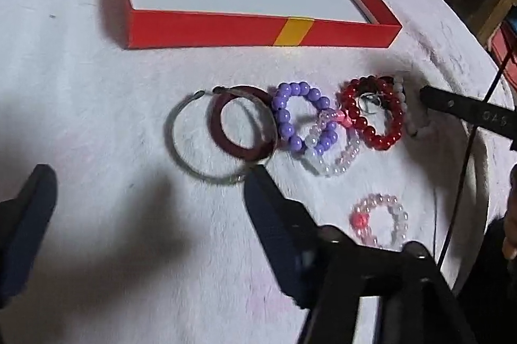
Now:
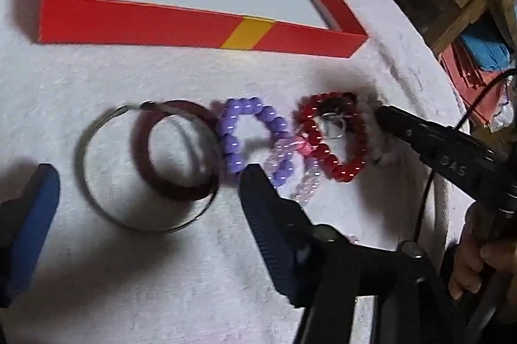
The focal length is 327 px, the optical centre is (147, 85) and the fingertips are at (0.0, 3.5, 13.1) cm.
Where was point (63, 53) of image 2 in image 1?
[149, 55]
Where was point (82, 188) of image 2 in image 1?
[171, 152]
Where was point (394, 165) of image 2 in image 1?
[431, 137]
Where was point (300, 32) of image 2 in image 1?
[338, 27]
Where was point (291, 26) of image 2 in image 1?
[330, 22]
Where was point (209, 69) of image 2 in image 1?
[265, 62]
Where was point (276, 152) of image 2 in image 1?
[320, 123]
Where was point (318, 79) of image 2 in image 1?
[358, 66]
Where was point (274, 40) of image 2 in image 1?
[316, 35]
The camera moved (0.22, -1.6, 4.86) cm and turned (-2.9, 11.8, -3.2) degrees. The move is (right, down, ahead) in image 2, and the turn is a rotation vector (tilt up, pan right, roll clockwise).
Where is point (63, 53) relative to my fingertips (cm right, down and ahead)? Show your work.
Match in image 1: (149, 55)
Lens distortion: too large to triangulate
Estimated depth ≈ 17.2 cm
Right of the camera = (x − centre x) × depth / focal length = (63 − 147) × 17.2 / 327 = -4.4 cm
Down from the camera = (y − centre y) × depth / focal length = (53 − 85) × 17.2 / 327 = -1.7 cm
Offset = (right, down, depth) − fingertips = (-4.4, -1.7, 17.2) − (0.0, 3.5, 13.1) = (-4.4, -5.2, 4.1) cm
Between the fingers? no
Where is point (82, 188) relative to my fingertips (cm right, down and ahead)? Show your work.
Match in image 1: (171, 152)
Lens distortion: too large to triangulate
Estimated depth ≈ 13.2 cm
Right of the camera ≈ -2.8 cm
Down from the camera ≈ 4.4 cm
Offset = (right, down, depth) − fingertips = (-2.8, 4.4, 13.2) − (0.0, 3.5, 13.1) = (-2.8, 0.9, 0.1) cm
Between the fingers? maybe
